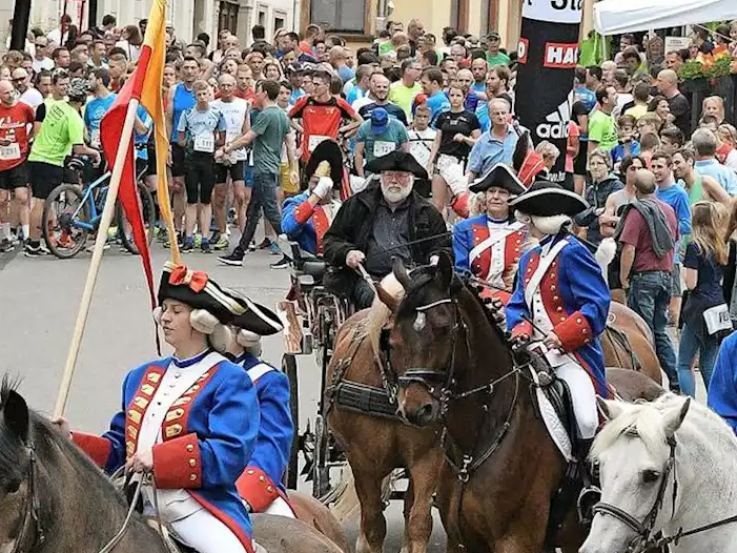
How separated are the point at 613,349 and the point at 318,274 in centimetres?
215

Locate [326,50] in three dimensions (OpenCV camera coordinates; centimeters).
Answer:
(-73, -390, 3487)

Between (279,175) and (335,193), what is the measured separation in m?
9.14

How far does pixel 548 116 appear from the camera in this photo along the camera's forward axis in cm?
2134

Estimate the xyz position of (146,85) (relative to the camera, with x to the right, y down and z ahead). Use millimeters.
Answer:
(-931, -802, 8429)

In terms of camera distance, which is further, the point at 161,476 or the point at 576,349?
the point at 576,349

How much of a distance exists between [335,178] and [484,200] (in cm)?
315

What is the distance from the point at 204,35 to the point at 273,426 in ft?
101

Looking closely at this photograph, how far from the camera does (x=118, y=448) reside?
6325 mm

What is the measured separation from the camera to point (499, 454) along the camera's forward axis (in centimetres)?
891

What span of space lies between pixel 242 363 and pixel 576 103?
1935cm

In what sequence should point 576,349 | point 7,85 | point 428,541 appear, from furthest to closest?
point 7,85, point 428,541, point 576,349

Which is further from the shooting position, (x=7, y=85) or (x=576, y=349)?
(x=7, y=85)

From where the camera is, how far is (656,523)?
21.5 ft

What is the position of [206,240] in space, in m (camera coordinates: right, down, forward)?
(-2.03, -0.45, 25.16)

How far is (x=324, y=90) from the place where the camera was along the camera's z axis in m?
24.0

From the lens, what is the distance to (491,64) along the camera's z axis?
34.4m

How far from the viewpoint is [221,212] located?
2566 cm

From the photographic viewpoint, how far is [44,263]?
2317 cm

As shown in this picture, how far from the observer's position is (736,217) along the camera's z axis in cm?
1489

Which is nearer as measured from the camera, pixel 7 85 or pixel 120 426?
pixel 120 426

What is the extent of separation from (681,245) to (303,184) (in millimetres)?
3685

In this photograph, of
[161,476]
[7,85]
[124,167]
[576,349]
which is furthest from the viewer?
[7,85]
